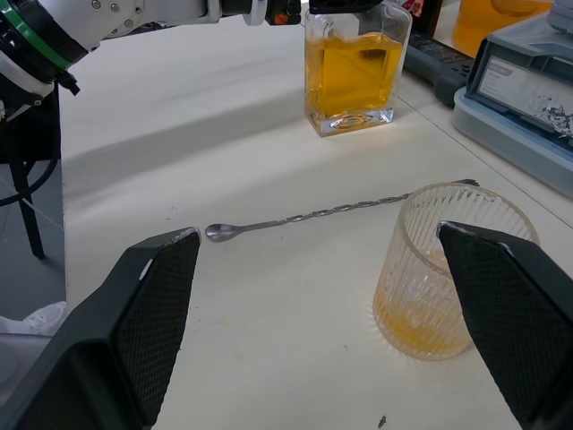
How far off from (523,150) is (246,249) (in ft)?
0.878

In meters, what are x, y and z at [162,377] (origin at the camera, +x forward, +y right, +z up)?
(0.073, -0.026, -0.035)

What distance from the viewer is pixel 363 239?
11.39 inches

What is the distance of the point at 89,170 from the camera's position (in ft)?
1.139

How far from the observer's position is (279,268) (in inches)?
10.68

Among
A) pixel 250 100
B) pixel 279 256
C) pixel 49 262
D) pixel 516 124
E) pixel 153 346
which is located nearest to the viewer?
pixel 153 346

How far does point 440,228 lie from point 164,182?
0.287 meters

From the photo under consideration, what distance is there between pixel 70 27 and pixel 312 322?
0.271 m

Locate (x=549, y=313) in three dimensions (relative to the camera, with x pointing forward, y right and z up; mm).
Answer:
(62, 47, -18)

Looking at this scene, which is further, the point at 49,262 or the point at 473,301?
the point at 49,262

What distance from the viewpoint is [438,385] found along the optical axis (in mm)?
212

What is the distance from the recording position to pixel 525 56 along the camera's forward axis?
310mm

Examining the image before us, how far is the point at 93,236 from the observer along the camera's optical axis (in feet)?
0.952

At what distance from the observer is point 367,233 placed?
0.294 m

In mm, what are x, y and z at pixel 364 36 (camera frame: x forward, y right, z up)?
(326, 73, 163)

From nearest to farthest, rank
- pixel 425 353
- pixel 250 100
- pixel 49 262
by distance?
pixel 425 353 → pixel 250 100 → pixel 49 262

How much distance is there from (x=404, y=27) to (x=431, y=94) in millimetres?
138

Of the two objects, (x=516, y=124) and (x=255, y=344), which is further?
(x=516, y=124)

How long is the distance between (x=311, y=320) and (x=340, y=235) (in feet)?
0.263

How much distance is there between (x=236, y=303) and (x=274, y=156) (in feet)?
0.556

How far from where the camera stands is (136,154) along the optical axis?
366 mm

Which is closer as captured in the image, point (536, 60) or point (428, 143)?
point (536, 60)

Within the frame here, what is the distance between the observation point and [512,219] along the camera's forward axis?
187mm
